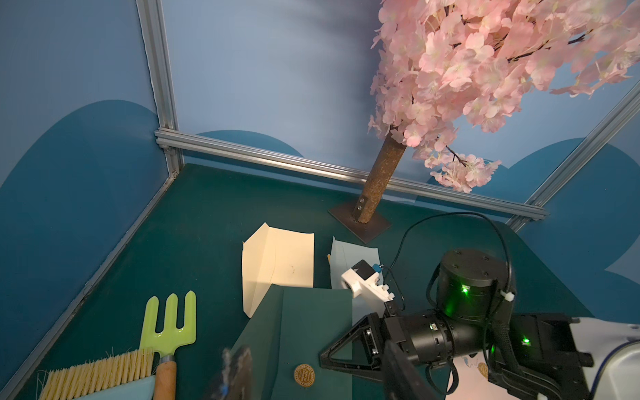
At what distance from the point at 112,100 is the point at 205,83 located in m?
0.187

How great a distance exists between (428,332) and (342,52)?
1.732ft

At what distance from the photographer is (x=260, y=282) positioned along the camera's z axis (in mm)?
416

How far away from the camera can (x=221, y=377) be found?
70 millimetres

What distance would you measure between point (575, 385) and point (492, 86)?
31.2cm

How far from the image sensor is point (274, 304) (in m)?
0.271

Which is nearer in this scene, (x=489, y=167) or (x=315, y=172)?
(x=489, y=167)

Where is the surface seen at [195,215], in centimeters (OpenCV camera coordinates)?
(-27.9, 3.3, 50.5)

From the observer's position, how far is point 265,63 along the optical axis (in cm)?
53.6

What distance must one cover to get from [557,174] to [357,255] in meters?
0.709

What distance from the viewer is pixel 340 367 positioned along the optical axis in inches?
9.59

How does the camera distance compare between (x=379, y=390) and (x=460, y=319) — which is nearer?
(x=460, y=319)

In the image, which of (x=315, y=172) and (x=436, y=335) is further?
(x=315, y=172)

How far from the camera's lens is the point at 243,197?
1.923ft

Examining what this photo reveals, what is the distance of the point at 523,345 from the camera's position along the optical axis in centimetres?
22.5

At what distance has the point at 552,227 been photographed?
0.727 metres

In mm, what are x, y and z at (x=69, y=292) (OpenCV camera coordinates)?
(-389, 133, 341)

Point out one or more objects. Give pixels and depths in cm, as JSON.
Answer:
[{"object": "rake", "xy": [169, 327], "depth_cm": 32.8}]
